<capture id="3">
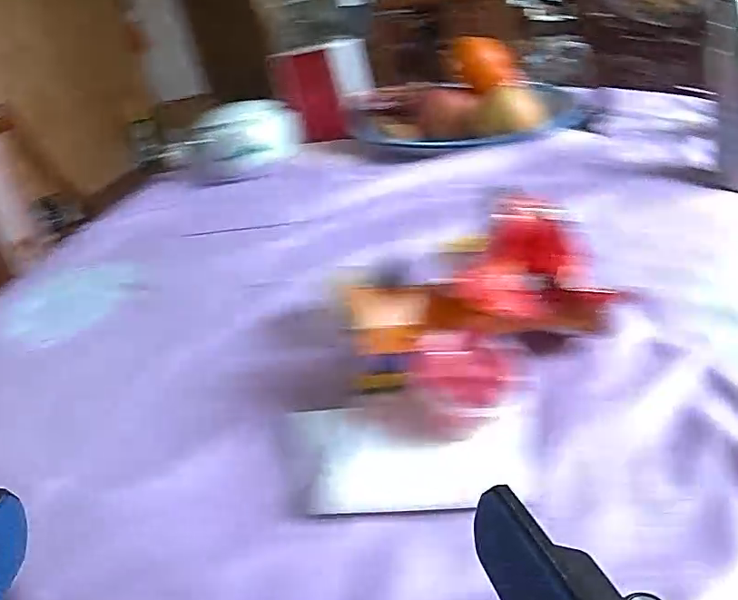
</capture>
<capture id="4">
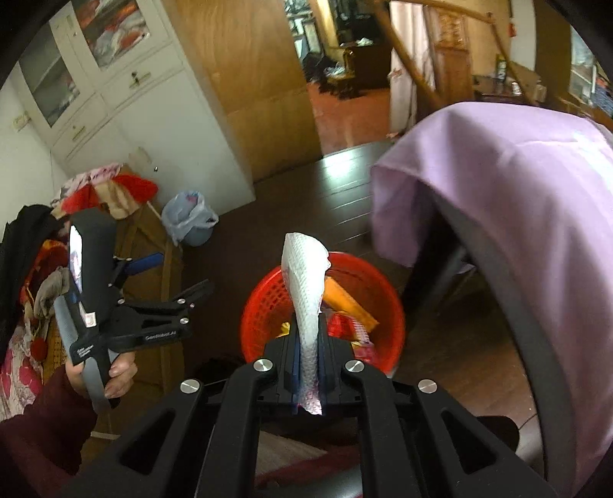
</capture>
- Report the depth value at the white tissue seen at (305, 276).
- Roughly 0.111 m from the viewpoint.
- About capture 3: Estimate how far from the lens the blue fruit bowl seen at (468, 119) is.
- It's roughly 0.651 m from the lens.
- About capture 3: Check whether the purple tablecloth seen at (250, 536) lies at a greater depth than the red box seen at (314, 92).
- Nope.
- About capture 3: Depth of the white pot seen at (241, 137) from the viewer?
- About 0.691 m.
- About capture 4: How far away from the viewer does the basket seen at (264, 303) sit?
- Somewhere near 0.337 m.
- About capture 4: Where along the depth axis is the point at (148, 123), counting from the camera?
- Somewhere near 0.724 m.
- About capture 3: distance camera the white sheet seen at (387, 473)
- That's 0.247 m.
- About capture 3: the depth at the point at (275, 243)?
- Close to 0.506 m.
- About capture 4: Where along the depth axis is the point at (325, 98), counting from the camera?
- Maybe 2.460 m.
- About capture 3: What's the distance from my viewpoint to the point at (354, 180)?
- The point at (354, 180) sits about 0.613 m away.
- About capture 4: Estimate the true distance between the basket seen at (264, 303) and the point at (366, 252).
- About 0.732 m, straight-line.
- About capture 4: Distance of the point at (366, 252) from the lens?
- 0.991 m or so.
